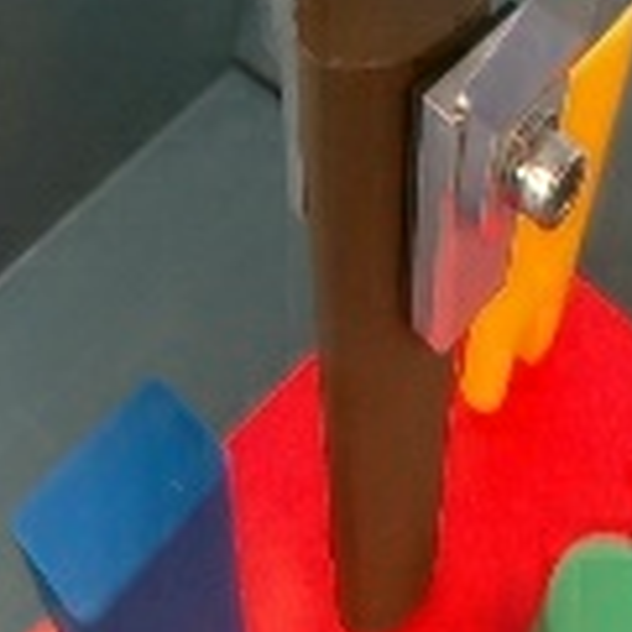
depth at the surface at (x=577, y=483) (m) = 0.25
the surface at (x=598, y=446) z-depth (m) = 0.26
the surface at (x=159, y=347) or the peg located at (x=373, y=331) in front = peg located at (x=373, y=331)
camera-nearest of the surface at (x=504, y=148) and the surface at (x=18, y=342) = surface at (x=504, y=148)
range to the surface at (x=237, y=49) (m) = 0.43
